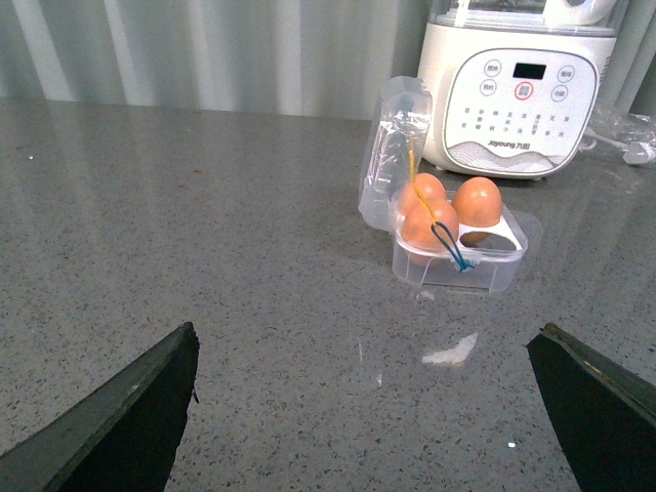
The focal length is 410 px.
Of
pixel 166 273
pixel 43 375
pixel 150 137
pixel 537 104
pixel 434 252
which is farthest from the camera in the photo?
pixel 150 137

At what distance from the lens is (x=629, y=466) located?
73 millimetres

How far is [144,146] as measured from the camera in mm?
588

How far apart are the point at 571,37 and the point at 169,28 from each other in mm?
608

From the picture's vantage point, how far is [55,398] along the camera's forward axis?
0.735ft

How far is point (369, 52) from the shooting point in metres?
0.693

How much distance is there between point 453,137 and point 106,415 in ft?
1.567

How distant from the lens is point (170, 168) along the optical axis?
51.4cm

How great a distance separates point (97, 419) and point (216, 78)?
2.495 ft

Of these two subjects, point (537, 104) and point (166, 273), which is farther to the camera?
point (537, 104)

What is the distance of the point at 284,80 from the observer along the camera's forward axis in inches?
28.65

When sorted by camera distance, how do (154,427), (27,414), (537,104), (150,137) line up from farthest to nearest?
(150,137) → (537,104) → (27,414) → (154,427)

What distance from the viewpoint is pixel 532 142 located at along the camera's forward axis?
46.8 centimetres

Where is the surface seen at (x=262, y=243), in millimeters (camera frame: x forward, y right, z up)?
(370, -58, 8)

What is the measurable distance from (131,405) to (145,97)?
0.815 m

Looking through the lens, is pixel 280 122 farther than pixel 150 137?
Yes

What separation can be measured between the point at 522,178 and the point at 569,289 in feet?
0.682

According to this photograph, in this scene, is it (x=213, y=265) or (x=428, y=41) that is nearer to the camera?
(x=213, y=265)

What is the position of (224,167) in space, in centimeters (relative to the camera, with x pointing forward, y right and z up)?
(52.5, -13.2, 10.9)

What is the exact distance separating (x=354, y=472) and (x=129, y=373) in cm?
15.2

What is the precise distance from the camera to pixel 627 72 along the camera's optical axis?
2.213 ft

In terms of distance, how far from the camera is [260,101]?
0.753 metres

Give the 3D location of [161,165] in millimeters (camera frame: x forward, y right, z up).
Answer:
(523, -213, 111)
